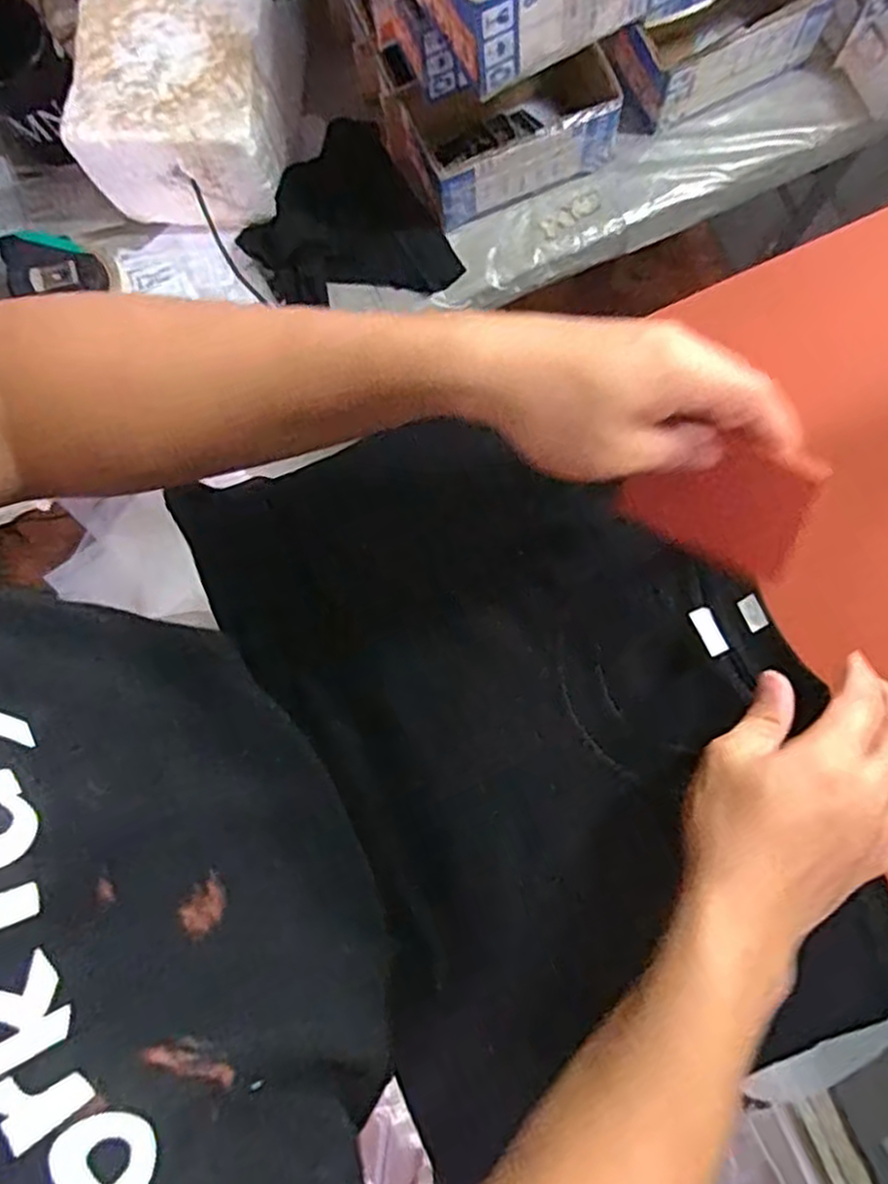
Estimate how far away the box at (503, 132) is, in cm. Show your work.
Endpoints: (381, 131), (618, 131)
Physical size ≈ 19.0 cm
Size in pixels = 618 - 381 = 237 px
Focal length ≈ 770 px
Distance = focal length * physical size / size in pixels = 770 * 19.0 / 237 = 61.7 cm
